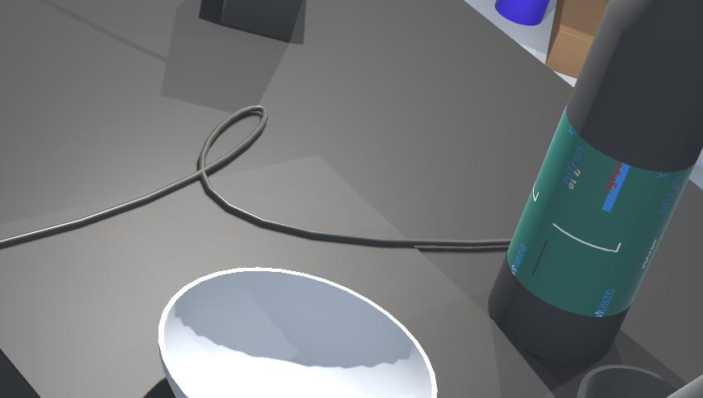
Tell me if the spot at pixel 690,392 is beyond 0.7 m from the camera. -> Yes.
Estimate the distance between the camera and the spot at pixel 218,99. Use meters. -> 1.41 m.
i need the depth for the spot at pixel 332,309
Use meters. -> 1.19 m.
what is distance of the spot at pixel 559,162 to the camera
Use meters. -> 1.21 m.
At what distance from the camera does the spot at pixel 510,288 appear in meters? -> 1.26 m.
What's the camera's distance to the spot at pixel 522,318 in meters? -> 1.26 m.
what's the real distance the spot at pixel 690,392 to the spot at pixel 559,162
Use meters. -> 0.26 m.
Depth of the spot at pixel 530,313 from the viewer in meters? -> 1.25 m.
